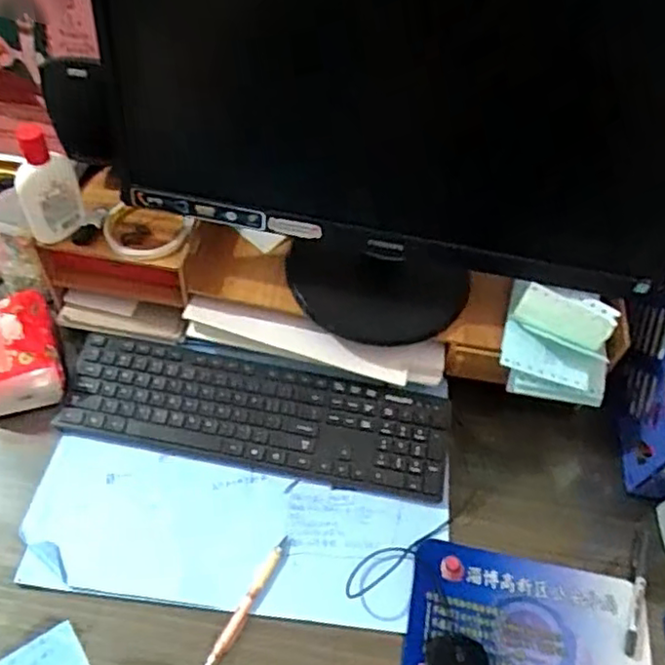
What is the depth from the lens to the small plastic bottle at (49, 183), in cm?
65.0
